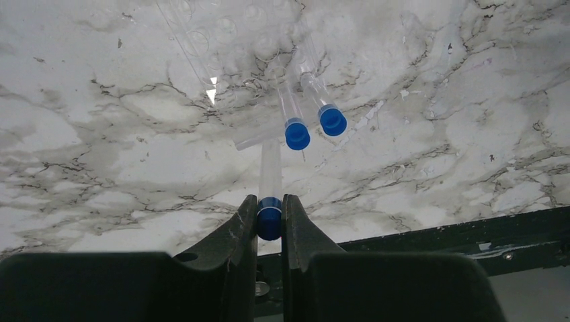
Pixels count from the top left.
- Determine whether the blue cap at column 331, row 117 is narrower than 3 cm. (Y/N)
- Y.
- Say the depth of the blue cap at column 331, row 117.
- About 15.0 cm from the camera.
